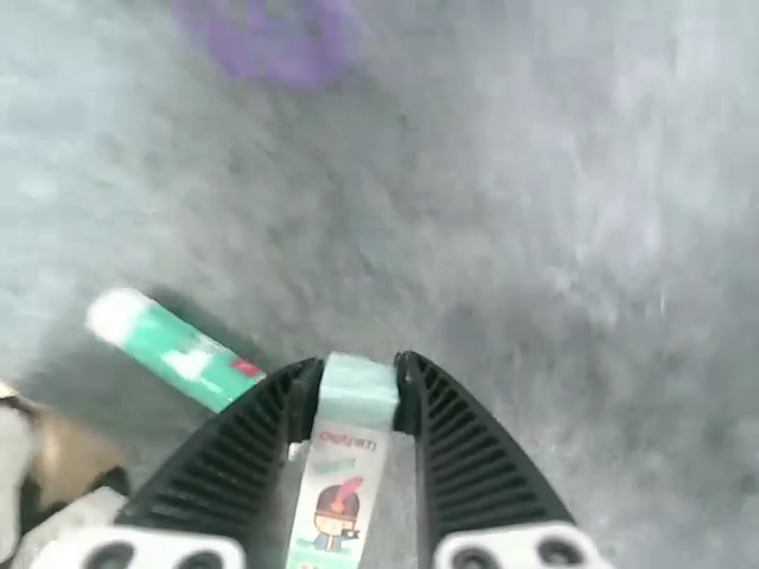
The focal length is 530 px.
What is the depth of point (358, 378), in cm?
12.2
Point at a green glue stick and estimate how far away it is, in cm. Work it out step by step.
Pixel: (125, 319)
Edges: (156, 374), (187, 325)
Size in the image = sqrt((187 - 156)**2 + (374 - 325)**2) = 58 px
Actual size ~ 1.9 cm
Depth = focal length * actual size / size in the image = 530 * 1.9 / 58 = 17.4 cm
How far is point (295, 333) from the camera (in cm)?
18.6
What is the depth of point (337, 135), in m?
0.183
